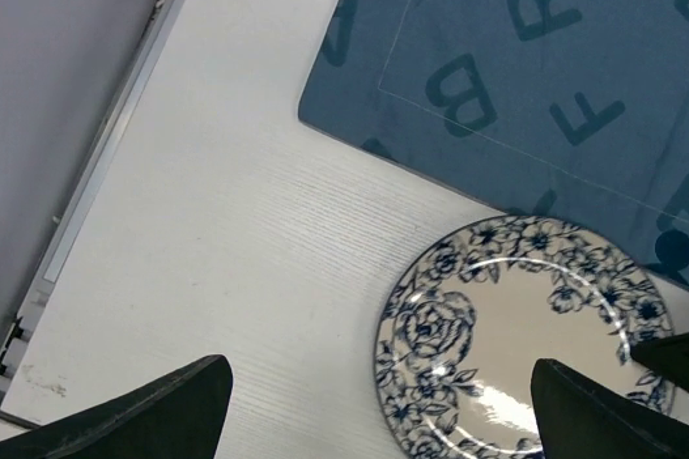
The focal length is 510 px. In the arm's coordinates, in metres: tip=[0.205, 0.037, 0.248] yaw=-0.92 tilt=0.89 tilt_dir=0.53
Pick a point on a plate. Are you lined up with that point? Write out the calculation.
Plate: at (514, 292)
Going straight down, the gripper lands at: (346, 329)
Offset right in the picture ≈ 0.126 m
Offset up in the picture ≈ 0.028 m
Picture right, in the arm's axes = (cos(yaw), sin(yaw)) = (cos(-0.92), sin(-0.92)) = (0.606, -0.796)
Picture up, in the arm's axes = (-sin(yaw), cos(yaw)) = (0.796, 0.606)
Move = offset right × picture right + offset up × picture up = 0.126 × (0.606, -0.796) + 0.028 × (0.796, 0.606) = (0.099, -0.083) m
Goal = tip + move = (0.205, 0.037) + (0.099, -0.083) = (0.304, -0.046) m
Length of the move = √(0.099² + (-0.083)²) = 0.129 m
Lined up (within 0.02 m)? 0.129 ≥ 0.02, so no
